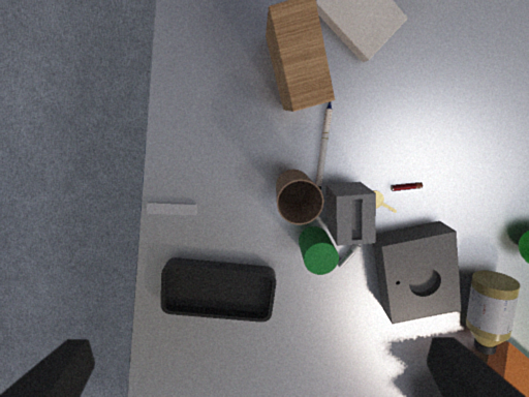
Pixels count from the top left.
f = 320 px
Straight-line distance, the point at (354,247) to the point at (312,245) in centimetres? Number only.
9.5
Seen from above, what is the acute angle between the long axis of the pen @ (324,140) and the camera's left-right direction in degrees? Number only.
85
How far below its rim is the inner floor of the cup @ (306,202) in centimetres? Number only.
7.7
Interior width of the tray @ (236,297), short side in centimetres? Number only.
7.4
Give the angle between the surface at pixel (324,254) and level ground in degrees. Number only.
0
